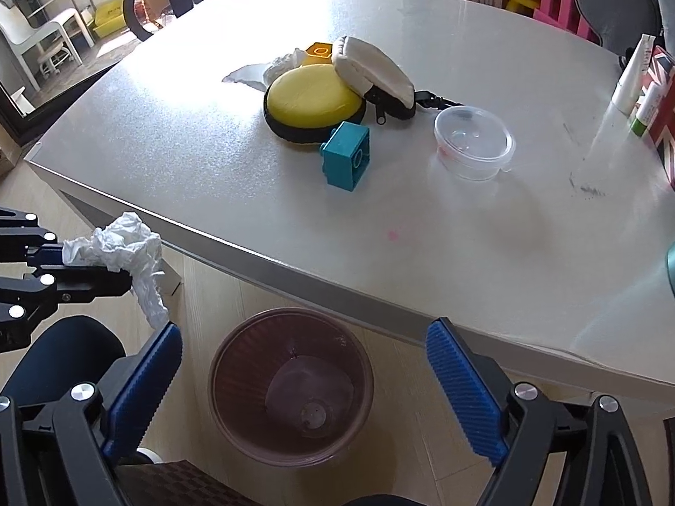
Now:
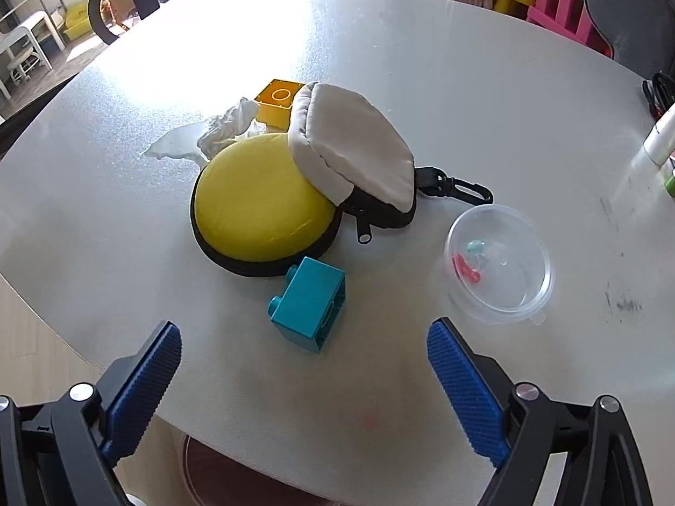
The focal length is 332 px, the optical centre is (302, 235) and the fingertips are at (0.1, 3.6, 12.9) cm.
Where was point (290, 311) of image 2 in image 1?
[335, 145]
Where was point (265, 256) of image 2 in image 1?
[317, 124]
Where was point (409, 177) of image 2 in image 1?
[410, 93]
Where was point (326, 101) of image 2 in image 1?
[355, 43]
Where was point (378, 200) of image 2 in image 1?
[389, 95]
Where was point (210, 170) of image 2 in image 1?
[278, 81]
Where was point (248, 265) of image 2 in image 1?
[305, 132]
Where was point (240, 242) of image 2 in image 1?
[301, 115]
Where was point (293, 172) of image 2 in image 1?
[335, 78]
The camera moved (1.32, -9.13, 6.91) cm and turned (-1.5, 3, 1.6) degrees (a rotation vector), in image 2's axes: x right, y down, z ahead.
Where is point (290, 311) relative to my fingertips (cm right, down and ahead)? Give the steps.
Same point in image 1: (335, 145)
Lens distortion: small
Without the rotation = (335, 145) rotated by (1.5, -3, -1.6) degrees = (315, 135)
Shift in y = 135 - 311 = -176 px
Pixels from centre = 135 - 235 = -100 px
Depth = (focal length * move down - pixels from centre * move ahead) / shift = (332 * (-9.13) - (-100) * 6.91) / (-176) = (-3031.16 - (-691)) / (-176) = -2340.16 / (-176) = 13.3 cm
Right of the camera = (x - centre x) * depth / focal length = (290 - 302) * 13.3 / 332 = -0.5 cm
Down from the camera = (y - centre y) * depth / focal length = (311 - 235) * 13.3 / 332 = 3.0 cm
Offset = (right, down, depth) - fingertips = (-0.5, 3.0, 13.3) - (0.1, 3.6, 12.9) = (-0.6, -0.6, 0.4) cm
Between the fingers? maybe
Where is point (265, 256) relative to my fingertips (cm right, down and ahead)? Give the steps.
Same point in image 1: (317, 124)
Lens distortion: small
Without the rotation = (317, 124) rotated by (1.5, -3, -1.6) degrees = (296, 114)
Shift in y = 114 - 256 = -142 px
Pixels from centre = 114 - 235 = -121 px
Depth = (focal length * move down - pixels from centre * move ahead) / shift = (332 * (-9.13) - (-121) * 6.91) / (-142) = (-3031.16 - (-836.11)) / (-142) = -2195.05 / (-142) = 15.5 cm
Right of the camera = (x - centre x) * depth / focal length = (265 - 302) * 15.5 / 332 = -1.7 cm
Down from the camera = (y - centre y) * depth / focal length = (256 - 235) * 15.5 / 332 = 1.0 cm
Offset = (right, down, depth) - fingertips = (-1.7, 1.0, 15.5) - (0.1, 3.6, 12.9) = (-1.8, -2.6, 2.6) cm
Between the fingers? no
